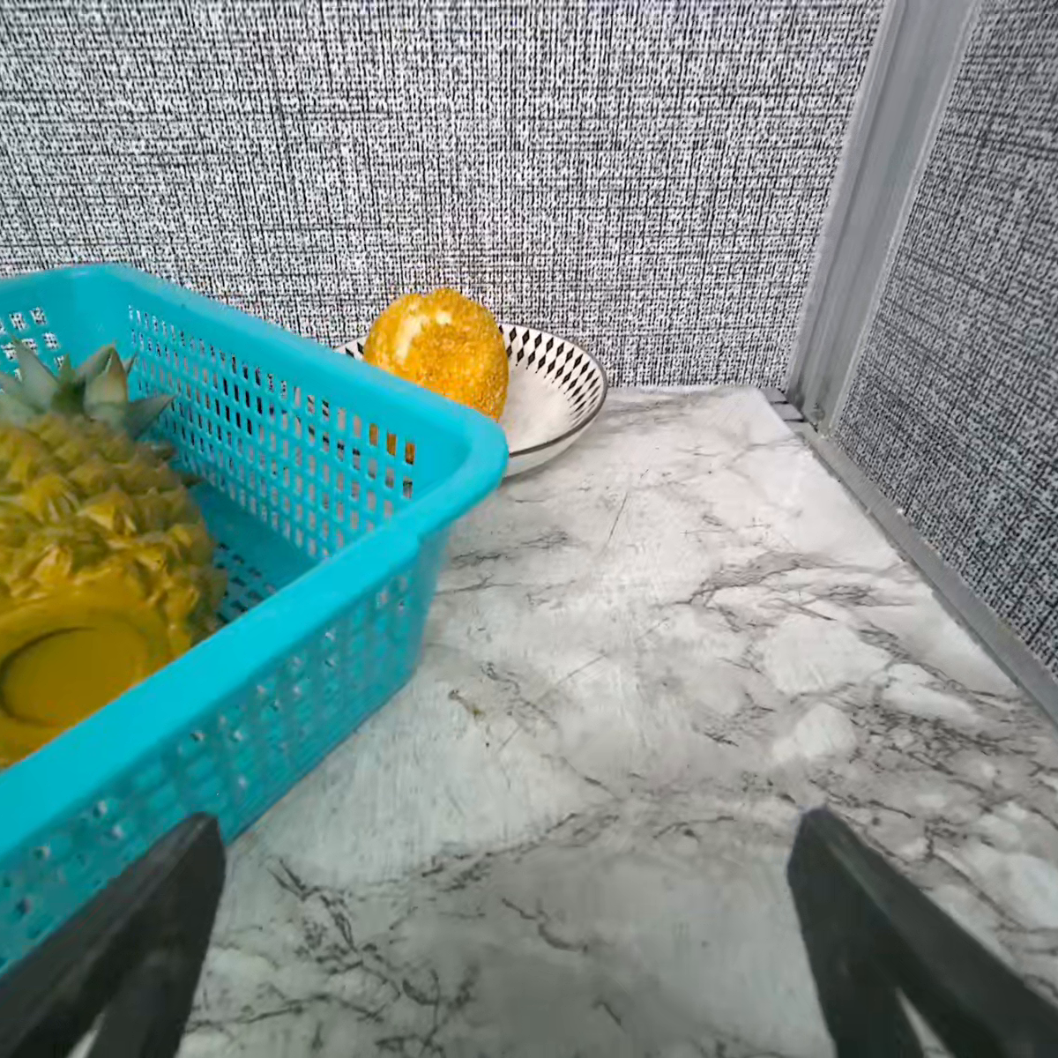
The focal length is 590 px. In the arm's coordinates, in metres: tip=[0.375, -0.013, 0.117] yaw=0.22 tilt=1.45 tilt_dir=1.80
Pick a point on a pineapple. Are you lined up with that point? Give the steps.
Pineapple: pixel (50, 582)
Going straight down, the gripper lands: below the picture
Error right in the picture ≈ -0.133 m
Error up in the picture ≈ 0.079 m
Picture right, in the arm's axes = (cos(yaw), sin(yaw)) = (cos(0.22), sin(0.22)) = (0.976, 0.218)
Picture up, in the arm's axes = (-sin(yaw), cos(yaw)) = (-0.218, 0.976)
Move = error right × picture right + error up × picture up = -0.133 × (0.976, 0.218) + 0.079 × (-0.218, 0.976) = (-0.147, 0.048) m
New position = tip + move = (0.375, -0.013) + (-0.147, 0.048) = (0.228, 0.035) m
Distance to move = √((-0.147)² + 0.048²) = 0.155 m
Lined up (within 0.02 m)? 0.155 ≥ 0.02, so no
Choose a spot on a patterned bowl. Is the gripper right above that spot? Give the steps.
Patterned bowl: pixel (556, 383)
Going straight down, the gripper lands: below the picture
Error right in the picture ≈ 0.029 m
Error up in the picture ≈ 0.352 m
Picture right, in the arm's axes = (cos(yaw), sin(yaw)) = (cos(0.22), sin(0.22)) = (0.976, 0.218)
Picture up, in the arm's axes = (-sin(yaw), cos(yaw)) = (-0.218, 0.976)
Move = error right × picture right + error up × picture up = 0.029 × (0.976, 0.218) + 0.352 × (-0.218, 0.976) = (-0.048, 0.350) m
New position = tip + move = (0.375, -0.013) + (-0.048, 0.350) = (0.327, 0.337) m
Distance to move = √((-0.048)² + 0.350²) = 0.353 m
Lined up (within 0.02 m)? 0.353 ≥ 0.02, so no
